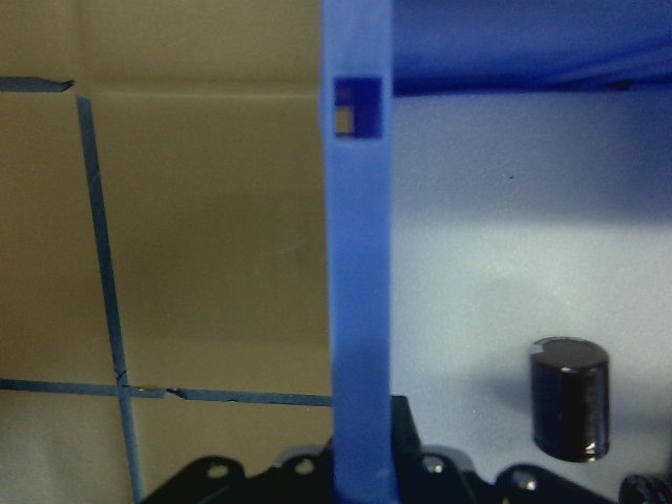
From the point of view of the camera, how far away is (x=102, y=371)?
1.300 feet

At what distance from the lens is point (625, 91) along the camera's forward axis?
10.28 inches

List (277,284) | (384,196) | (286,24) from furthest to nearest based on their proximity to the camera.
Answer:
1. (277,284)
2. (286,24)
3. (384,196)

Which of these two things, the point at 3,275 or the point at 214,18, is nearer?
the point at 214,18

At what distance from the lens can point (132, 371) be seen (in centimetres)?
39.5

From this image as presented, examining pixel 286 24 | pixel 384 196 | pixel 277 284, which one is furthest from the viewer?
pixel 277 284

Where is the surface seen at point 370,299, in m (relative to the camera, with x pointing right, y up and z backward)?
(0.006, -0.010, -0.095)

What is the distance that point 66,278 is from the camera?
374mm

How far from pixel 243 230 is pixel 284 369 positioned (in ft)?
0.381

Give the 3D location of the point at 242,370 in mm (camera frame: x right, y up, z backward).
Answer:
(-79, -95, -388)

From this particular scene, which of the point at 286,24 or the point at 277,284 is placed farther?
the point at 277,284

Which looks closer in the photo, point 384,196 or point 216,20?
point 384,196

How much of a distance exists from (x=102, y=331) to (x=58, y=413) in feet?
0.305

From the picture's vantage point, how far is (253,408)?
1.306 ft

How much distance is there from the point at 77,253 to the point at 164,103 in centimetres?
13.4

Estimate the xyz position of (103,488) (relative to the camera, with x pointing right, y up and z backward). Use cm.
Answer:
(-21.1, -21.2, -43.1)

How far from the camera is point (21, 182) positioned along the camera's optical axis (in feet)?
1.163

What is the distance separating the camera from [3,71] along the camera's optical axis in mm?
333

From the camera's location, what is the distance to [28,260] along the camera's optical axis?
1.220 ft

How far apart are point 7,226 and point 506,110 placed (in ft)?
1.182

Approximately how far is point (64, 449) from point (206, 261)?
0.224 metres

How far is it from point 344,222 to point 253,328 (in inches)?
11.84

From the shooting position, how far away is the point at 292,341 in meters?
0.379
